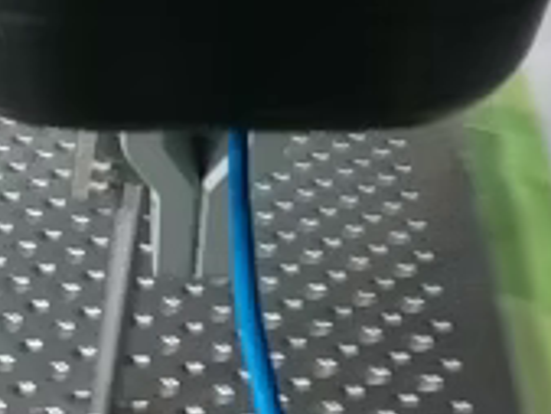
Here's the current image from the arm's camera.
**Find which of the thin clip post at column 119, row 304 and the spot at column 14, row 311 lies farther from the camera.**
the spot at column 14, row 311

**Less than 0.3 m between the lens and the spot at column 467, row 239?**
no

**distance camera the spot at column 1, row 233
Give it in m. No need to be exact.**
0.40 m

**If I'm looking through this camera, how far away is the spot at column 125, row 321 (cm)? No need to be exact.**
30 cm

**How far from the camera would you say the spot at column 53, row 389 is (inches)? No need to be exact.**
14 in

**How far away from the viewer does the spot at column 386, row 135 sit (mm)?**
508 mm

